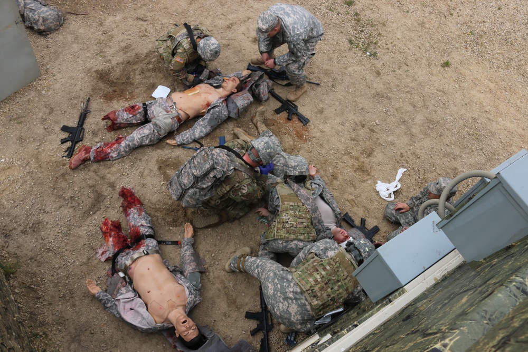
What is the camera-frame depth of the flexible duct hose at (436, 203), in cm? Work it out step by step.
Opposite edges: (417, 212), (455, 209)
Actual size across the line of sight ≈ 38.8 cm
Size in the image = √((455 − 417)² + (212 − 209)²) = 38 px
Focal length ≈ 350 px
Depth = focal length × actual size ÷ size in the image = 350 × 38.8 ÷ 38 = 357.4 cm
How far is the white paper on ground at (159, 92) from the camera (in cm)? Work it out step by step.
Opposite edges: (153, 91), (170, 91)
Actual size across the line of sight ≈ 29.0 cm
Size in the image = 170 − 153 = 17 px
Depth = focal length × actual size ÷ size in the image = 350 × 29.0 ÷ 17 = 597.1 cm
